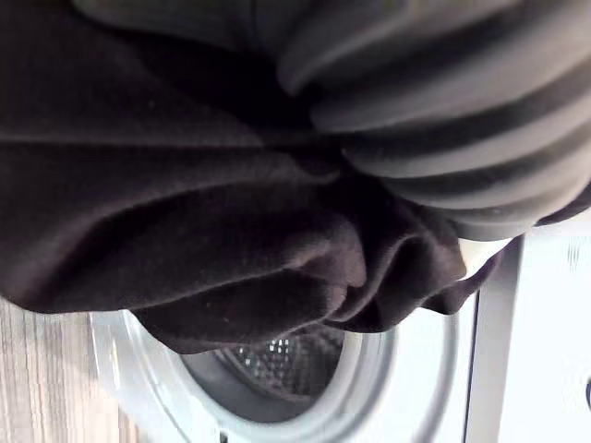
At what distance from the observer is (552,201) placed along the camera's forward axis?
0.07 meters

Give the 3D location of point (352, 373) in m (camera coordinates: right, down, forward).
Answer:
(0.040, 0.116, 0.228)

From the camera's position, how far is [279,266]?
66 millimetres

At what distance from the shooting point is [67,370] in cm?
53.9

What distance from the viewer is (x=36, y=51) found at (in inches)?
1.85

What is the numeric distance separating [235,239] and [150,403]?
0.50 metres

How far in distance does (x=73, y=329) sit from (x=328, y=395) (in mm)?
551

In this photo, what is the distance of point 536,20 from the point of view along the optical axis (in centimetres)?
4.2

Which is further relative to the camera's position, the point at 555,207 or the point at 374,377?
the point at 374,377

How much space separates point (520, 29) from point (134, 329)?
53.7 centimetres

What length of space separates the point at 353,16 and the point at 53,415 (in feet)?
2.58

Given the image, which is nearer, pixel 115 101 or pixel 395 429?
pixel 115 101

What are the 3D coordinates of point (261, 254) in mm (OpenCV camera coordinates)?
(-9, 6, 64)

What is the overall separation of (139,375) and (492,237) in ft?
1.76

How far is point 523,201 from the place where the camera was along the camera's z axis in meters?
0.06

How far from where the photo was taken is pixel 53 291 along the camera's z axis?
2.43 inches

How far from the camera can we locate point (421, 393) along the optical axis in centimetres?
20.2

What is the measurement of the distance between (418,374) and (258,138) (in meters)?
0.21

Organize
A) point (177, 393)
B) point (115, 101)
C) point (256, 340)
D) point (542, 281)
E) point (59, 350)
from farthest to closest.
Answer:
point (59, 350), point (177, 393), point (542, 281), point (256, 340), point (115, 101)

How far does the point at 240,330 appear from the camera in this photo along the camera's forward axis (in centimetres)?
7.7

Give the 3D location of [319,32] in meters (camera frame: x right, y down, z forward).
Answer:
(0.003, -0.034, 0.048)

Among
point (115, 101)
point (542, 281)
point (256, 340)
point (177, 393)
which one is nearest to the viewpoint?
point (115, 101)

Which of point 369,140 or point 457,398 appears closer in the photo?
point 369,140
